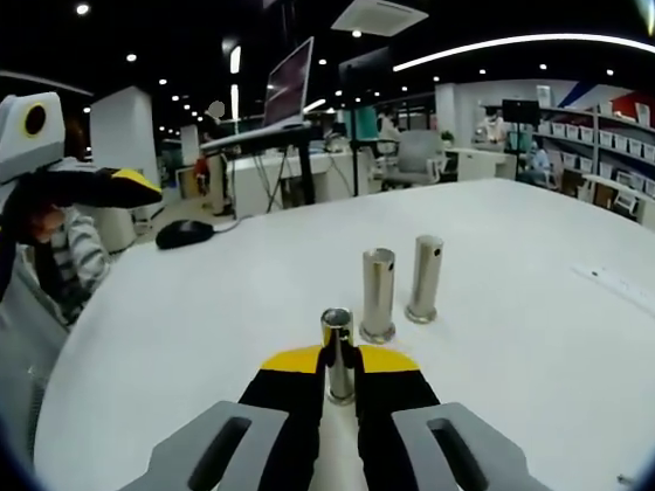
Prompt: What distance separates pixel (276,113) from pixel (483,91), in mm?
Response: 5977 mm.

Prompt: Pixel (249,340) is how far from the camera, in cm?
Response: 16.9 cm.

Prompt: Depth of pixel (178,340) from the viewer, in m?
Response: 0.165 m.

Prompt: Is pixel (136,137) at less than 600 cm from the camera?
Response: Yes.

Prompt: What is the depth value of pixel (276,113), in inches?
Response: 26.0 in.

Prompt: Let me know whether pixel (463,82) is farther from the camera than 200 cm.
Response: Yes.

